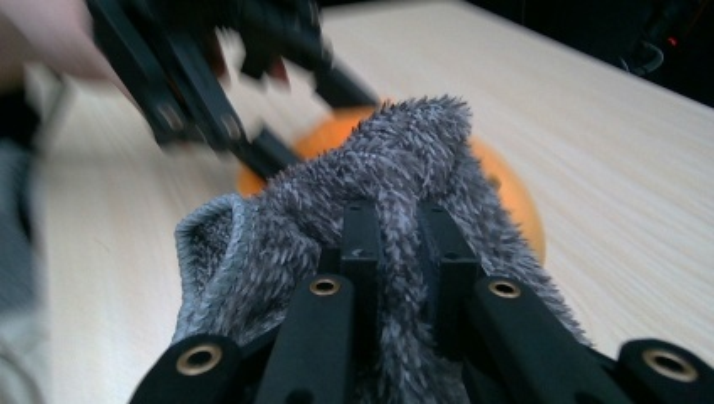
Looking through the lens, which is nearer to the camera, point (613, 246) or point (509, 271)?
point (509, 271)

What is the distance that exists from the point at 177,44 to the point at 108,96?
279 millimetres

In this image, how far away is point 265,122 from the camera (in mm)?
341

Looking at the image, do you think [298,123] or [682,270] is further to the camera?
[298,123]

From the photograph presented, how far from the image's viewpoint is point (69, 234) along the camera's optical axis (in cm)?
23.7

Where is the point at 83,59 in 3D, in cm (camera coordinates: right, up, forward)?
(-11.7, 6.1, 15.5)

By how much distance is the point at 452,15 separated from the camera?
1.909 feet

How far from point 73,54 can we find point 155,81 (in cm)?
4.5

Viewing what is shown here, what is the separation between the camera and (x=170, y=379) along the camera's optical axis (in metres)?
0.052

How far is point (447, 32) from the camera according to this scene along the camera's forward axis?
1.730 feet

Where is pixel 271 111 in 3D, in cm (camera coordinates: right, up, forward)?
(-8.1, 8.9, 35.5)

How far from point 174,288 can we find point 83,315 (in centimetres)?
4.6

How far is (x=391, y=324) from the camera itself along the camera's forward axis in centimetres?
7.9

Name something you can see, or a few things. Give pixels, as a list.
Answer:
- sock (396, 177)

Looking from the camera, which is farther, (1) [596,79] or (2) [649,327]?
(1) [596,79]

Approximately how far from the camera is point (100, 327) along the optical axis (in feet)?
0.630

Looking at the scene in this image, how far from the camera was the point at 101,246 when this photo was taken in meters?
0.230

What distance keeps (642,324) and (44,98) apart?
523 millimetres
